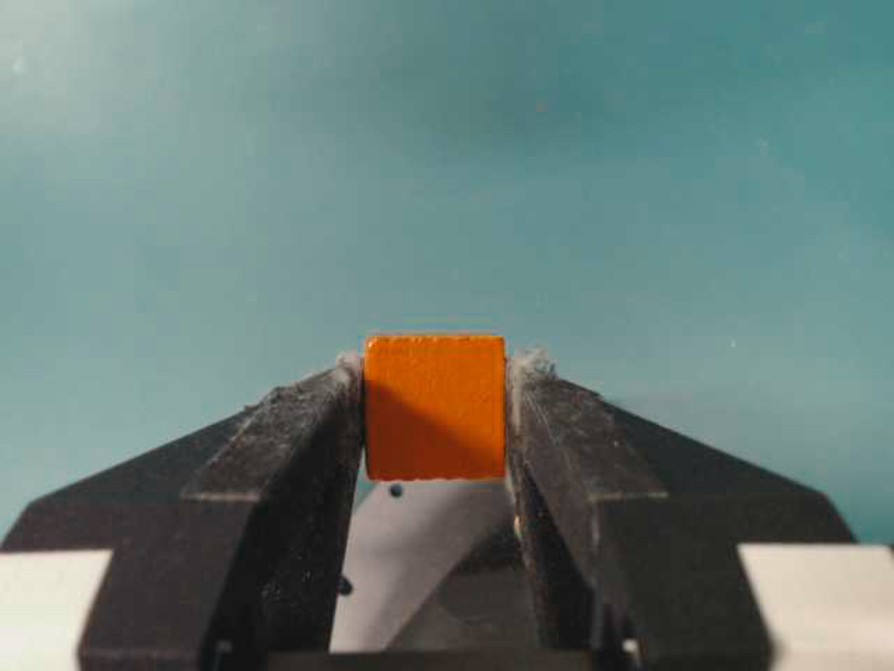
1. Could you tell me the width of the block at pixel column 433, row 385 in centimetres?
2.3
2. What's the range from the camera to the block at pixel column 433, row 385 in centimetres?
15.4
